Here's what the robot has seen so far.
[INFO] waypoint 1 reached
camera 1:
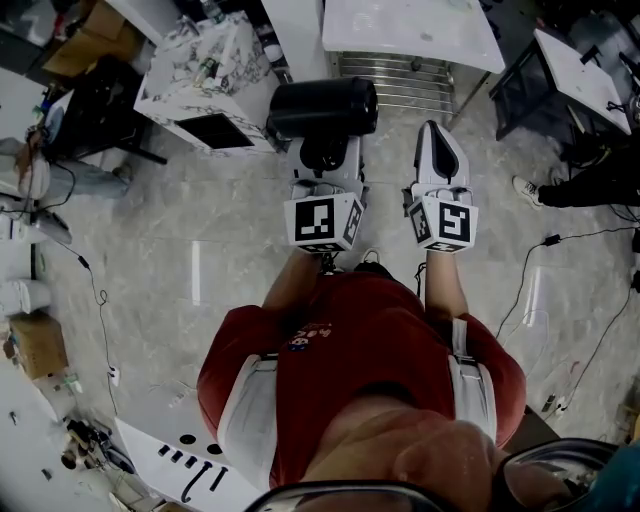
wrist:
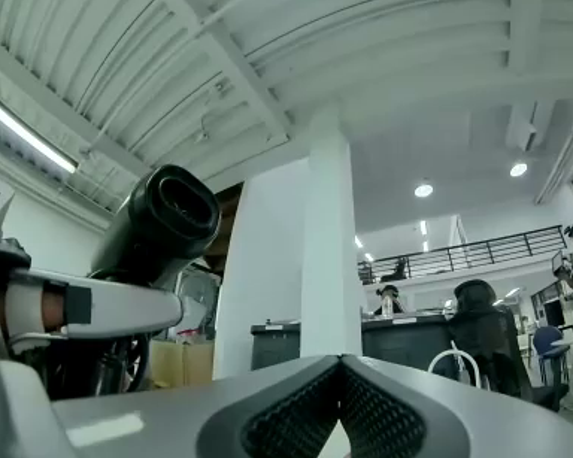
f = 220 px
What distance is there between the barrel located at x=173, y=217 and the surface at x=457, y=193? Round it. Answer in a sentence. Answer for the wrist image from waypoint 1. Measured point to point, the barrel located at x=173, y=217 and the surface at x=457, y=193 are 7.0 meters apart.
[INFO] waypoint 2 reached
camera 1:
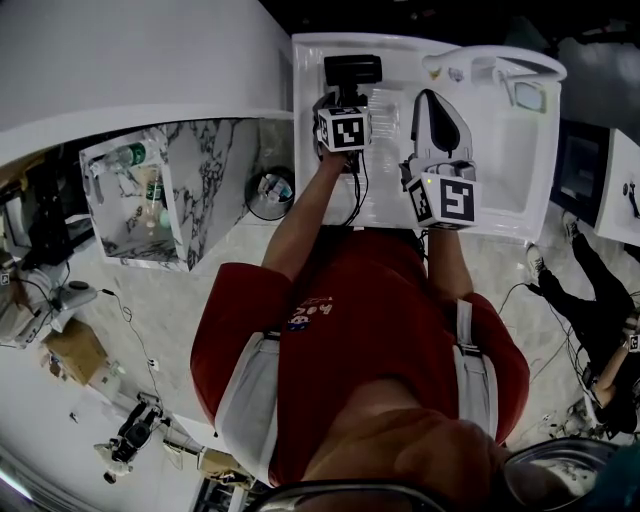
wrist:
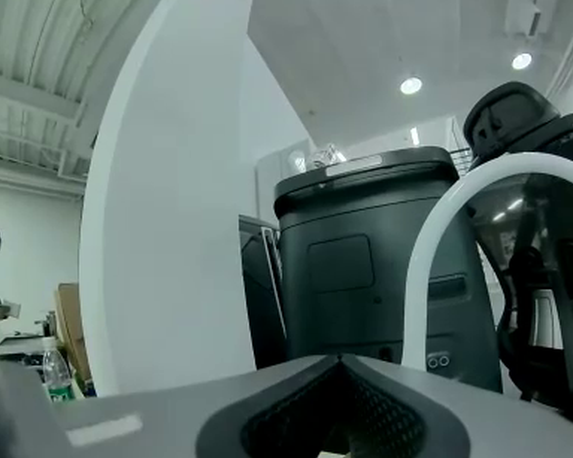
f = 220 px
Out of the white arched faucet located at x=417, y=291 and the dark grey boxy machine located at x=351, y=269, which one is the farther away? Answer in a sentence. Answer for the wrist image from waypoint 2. Of the white arched faucet located at x=417, y=291 and the dark grey boxy machine located at x=351, y=269, the one farther from the camera is the dark grey boxy machine.
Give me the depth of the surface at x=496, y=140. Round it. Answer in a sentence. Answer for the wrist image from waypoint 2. The surface at x=496, y=140 appears at a camera distance of 0.4 meters.
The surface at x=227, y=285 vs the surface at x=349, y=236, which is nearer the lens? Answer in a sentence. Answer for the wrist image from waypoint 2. Of the surface at x=227, y=285 and the surface at x=349, y=236, nearest the camera position is the surface at x=227, y=285.
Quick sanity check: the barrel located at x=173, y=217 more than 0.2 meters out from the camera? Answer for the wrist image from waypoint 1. No.
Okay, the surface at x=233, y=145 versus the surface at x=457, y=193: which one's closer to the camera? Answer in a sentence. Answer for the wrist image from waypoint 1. For the surface at x=233, y=145 versus the surface at x=457, y=193, closer to the camera is the surface at x=233, y=145.
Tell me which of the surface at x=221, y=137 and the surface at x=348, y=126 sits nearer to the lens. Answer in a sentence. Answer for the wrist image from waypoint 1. Between the surface at x=221, y=137 and the surface at x=348, y=126, the one more in the foreground is the surface at x=348, y=126.
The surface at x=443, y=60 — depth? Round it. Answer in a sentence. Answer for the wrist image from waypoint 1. The surface at x=443, y=60 appears at a camera distance of 1.1 meters.
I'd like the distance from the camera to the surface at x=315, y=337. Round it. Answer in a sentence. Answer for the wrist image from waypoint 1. The range from the camera to the surface at x=315, y=337 is 0.9 meters.
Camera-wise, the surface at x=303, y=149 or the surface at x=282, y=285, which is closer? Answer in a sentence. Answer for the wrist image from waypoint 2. Between the surface at x=303, y=149 and the surface at x=282, y=285, the lens is nearest to the surface at x=282, y=285.
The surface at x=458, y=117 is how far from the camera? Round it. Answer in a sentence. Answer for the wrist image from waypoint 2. The camera is separated from the surface at x=458, y=117 by 4.5 meters.
